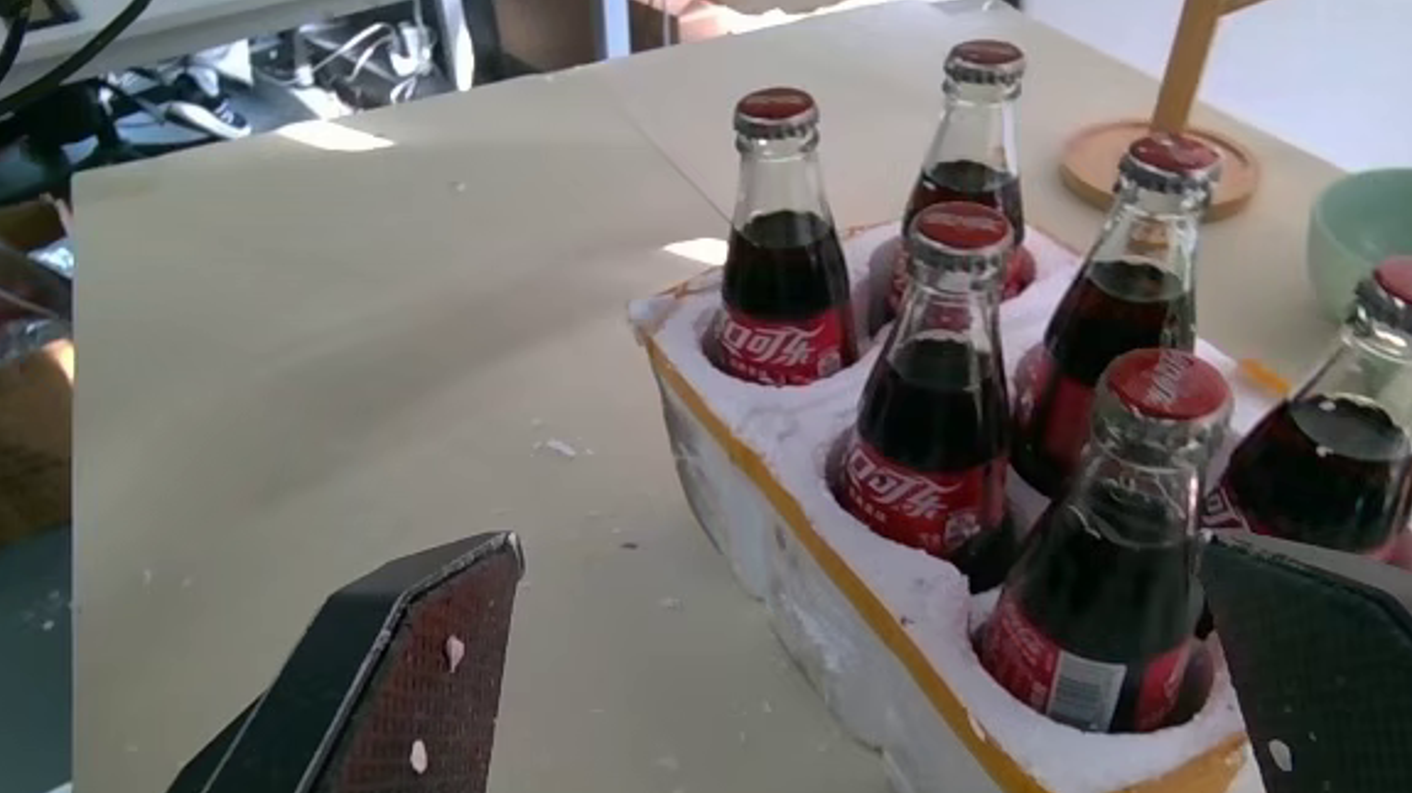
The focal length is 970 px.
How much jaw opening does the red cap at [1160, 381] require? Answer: It measures about 2.6 centimeters.
